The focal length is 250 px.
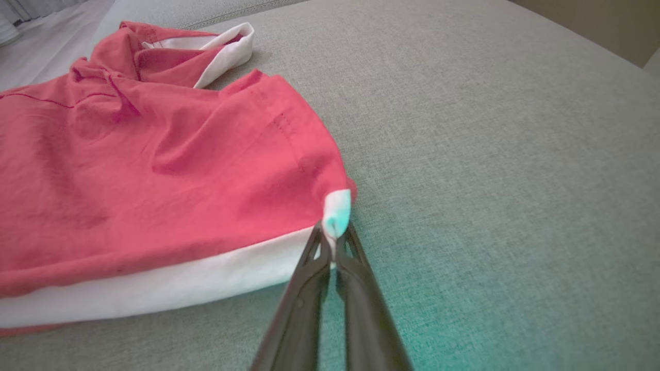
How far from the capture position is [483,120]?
165 millimetres

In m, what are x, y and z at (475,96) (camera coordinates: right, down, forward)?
(0.103, -0.078, 0.179)

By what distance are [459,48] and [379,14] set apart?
0.356ft

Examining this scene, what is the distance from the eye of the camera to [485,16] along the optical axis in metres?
0.258

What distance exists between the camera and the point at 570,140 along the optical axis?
0.493 ft

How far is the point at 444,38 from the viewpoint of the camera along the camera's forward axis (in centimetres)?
23.0

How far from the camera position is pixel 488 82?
0.187 meters

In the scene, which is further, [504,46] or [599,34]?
[599,34]

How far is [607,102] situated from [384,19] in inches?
8.25

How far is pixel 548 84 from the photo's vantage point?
7.14 inches

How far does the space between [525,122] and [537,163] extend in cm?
3.8

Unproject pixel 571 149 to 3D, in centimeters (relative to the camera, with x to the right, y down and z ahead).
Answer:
(14.3, -3.4, 14.6)

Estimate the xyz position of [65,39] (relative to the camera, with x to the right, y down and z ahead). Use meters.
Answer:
(-1.740, -1.096, 1.546)

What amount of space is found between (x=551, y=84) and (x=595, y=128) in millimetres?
48

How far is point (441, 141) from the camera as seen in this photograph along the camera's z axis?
156 millimetres

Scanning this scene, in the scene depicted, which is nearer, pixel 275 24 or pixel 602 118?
pixel 602 118

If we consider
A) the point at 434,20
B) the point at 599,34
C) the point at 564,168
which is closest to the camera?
the point at 564,168

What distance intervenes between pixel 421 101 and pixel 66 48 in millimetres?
2277

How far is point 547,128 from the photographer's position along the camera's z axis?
0.157 metres

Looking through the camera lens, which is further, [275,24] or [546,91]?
[275,24]

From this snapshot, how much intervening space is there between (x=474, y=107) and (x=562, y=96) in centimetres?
6.6

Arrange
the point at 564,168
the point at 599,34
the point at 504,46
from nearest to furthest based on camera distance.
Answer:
the point at 564,168 → the point at 504,46 → the point at 599,34

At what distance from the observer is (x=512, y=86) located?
18.3cm
